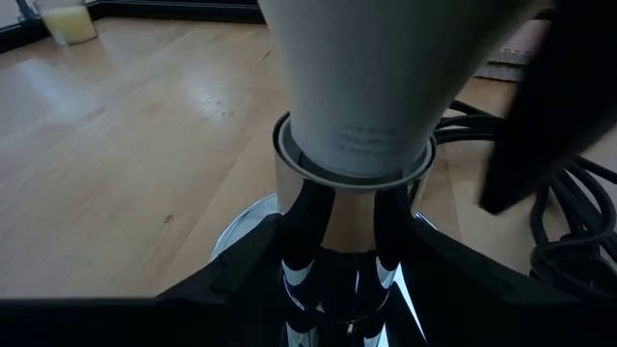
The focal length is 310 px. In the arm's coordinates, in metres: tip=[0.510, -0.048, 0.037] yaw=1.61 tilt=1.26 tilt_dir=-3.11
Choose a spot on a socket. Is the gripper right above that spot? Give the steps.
Socket: at (349, 260)
Spot straight below the gripper: (332, 291)
Error right in the picture ≈ 0.000 m
Error up in the picture ≈ -0.020 m (as if seen from straight overhead; perspective puts the point's pixel above the landing spot)
Picture right, in the arm's axes = (cos(yaw), sin(yaw)) = (cos(1.61), sin(1.61)) = (-0.039, 0.999)
Picture up, in the arm's axes = (-sin(yaw), cos(yaw)) = (-0.999, -0.039)
Move = error right × picture right + error up × picture up = 0.000 × (-0.039, 0.999) + (-0.020) × (-0.999, -0.039) = (0.020, 0.001) m
New position = tip + move = (0.510, -0.048) + (0.020, 0.001) = (0.530, -0.047) m
Length of the move = √(0.020² + 0.001²) = 0.02002 m
Lined up (within 0.02 m)? 0.02002 ≥ 0.02, so no
